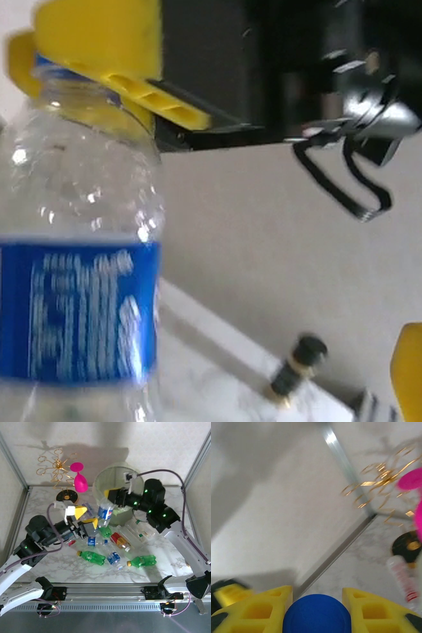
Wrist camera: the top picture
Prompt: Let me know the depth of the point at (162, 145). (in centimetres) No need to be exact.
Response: ~20cm.

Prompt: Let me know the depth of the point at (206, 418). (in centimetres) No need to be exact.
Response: ~63cm.

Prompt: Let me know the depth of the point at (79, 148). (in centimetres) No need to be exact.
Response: ~15cm.

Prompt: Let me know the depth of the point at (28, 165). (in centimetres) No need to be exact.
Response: ~15cm.

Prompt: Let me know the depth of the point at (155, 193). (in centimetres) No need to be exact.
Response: ~16cm.

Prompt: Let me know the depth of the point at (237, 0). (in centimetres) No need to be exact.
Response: ~15cm.

